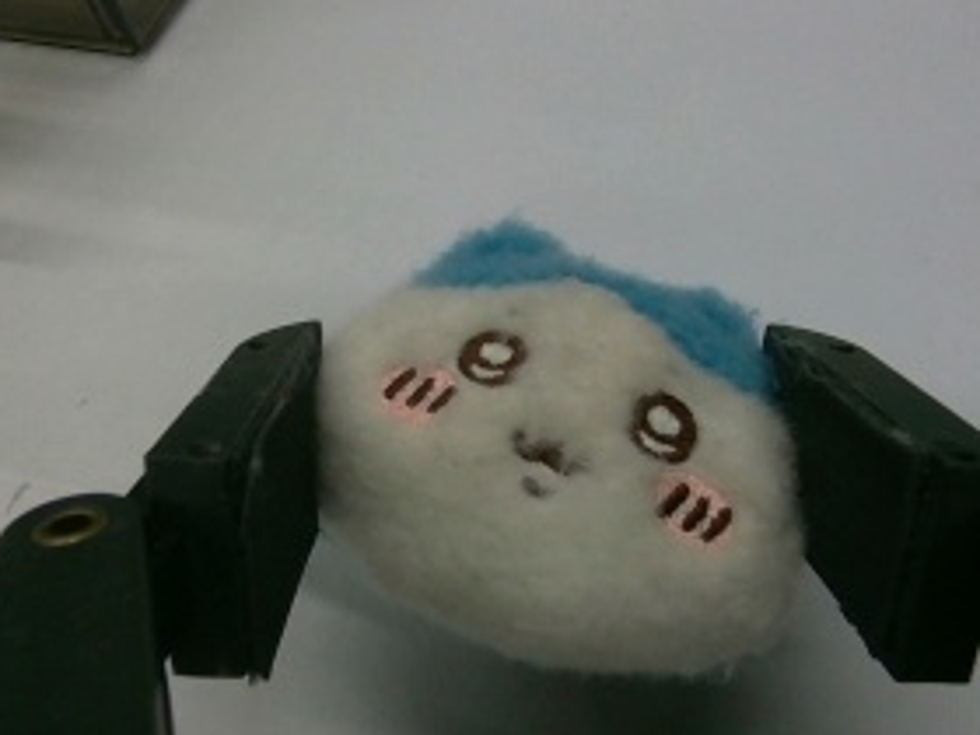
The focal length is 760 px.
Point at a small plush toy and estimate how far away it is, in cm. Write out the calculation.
Pixel: (561, 477)
Endpoints: (323, 370), (800, 541)
Size in pixels = √((800 − 323)² + (541 − 370)²) = 507 px
True size ≈ 5.4 cm
Depth = focal length × true size ÷ size in pixels = 760 × 5.4 ÷ 507 = 8.1 cm
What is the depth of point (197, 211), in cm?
16.3
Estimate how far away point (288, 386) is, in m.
0.080
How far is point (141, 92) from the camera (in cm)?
18.5
